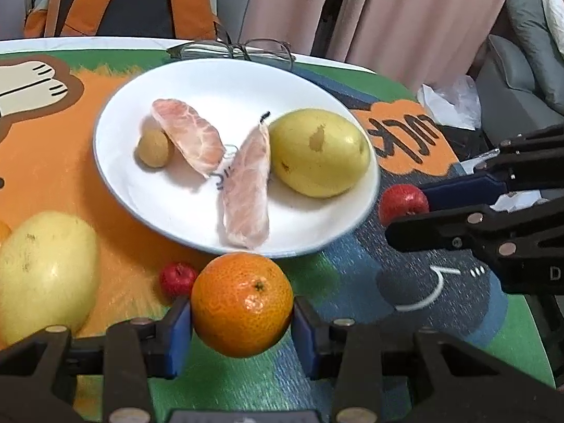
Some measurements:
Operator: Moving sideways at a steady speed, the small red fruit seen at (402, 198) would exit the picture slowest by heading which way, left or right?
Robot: left
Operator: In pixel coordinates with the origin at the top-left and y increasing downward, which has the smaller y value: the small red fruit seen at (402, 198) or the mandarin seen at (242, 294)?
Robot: the small red fruit
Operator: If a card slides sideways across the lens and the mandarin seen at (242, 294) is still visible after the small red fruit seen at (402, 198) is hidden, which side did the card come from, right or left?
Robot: right
